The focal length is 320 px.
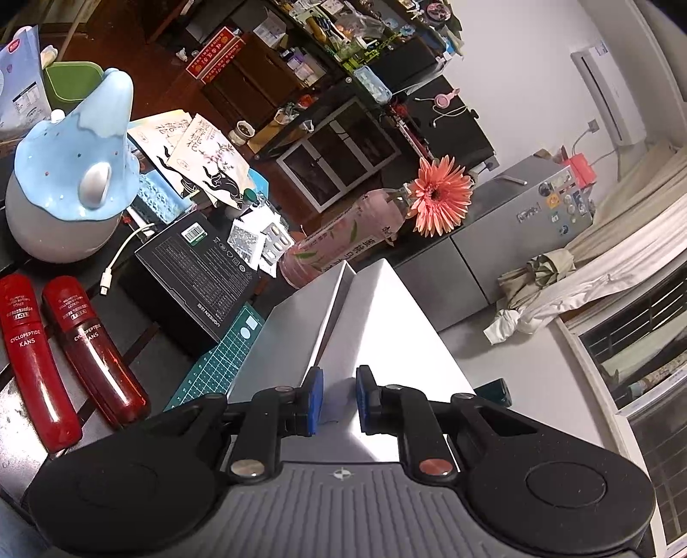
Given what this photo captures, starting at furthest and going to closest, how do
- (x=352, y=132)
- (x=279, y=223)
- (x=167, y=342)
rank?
1. (x=352, y=132)
2. (x=279, y=223)
3. (x=167, y=342)

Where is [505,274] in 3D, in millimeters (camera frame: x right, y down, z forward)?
(894, -143, 1598)

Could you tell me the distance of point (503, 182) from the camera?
1.664m

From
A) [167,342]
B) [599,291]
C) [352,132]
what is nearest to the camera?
[167,342]

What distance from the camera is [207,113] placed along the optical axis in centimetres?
144.6

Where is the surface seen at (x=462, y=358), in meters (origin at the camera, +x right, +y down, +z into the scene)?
(0.671, 0.327, 1.693)

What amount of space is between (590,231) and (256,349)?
5.916ft

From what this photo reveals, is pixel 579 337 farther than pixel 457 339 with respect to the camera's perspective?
No

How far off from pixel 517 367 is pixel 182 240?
1545 mm

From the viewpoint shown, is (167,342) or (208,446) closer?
(208,446)

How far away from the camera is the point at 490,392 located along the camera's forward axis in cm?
122.1

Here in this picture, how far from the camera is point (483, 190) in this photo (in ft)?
5.773

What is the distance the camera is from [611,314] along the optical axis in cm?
128.0

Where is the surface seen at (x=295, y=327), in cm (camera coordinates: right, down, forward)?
(-3.9, 2.3, 26.5)

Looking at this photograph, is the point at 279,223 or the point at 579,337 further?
the point at 579,337

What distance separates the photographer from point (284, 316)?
1.029ft

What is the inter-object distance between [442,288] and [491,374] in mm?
556

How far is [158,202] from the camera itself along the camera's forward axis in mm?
258

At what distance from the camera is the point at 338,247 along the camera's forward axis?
403mm

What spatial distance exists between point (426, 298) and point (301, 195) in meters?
0.988

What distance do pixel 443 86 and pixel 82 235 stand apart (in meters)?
2.004

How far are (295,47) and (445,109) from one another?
0.954m

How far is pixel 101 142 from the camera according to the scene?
0.441 ft
